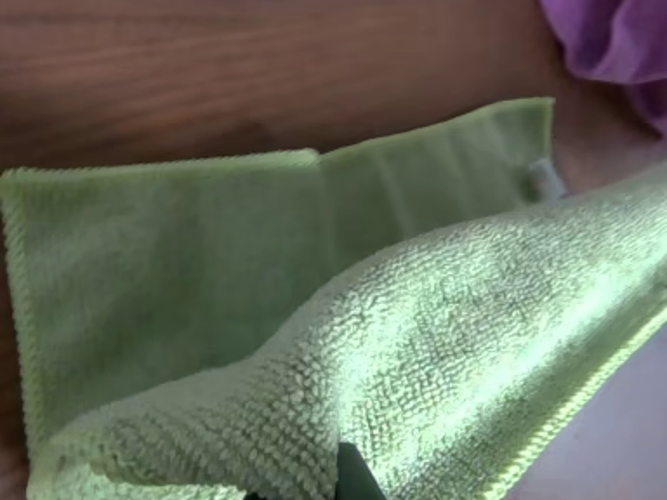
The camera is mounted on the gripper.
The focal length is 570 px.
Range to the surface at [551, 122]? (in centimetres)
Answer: About 35.5 centimetres.
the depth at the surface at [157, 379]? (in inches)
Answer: About 6.4 inches.
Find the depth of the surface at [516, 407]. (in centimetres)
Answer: About 15.2 centimetres.
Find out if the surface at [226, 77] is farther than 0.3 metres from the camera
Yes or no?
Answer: No.
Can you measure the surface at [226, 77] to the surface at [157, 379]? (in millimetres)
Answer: About 109 millimetres.
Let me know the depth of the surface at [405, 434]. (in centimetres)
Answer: About 12.3 centimetres.
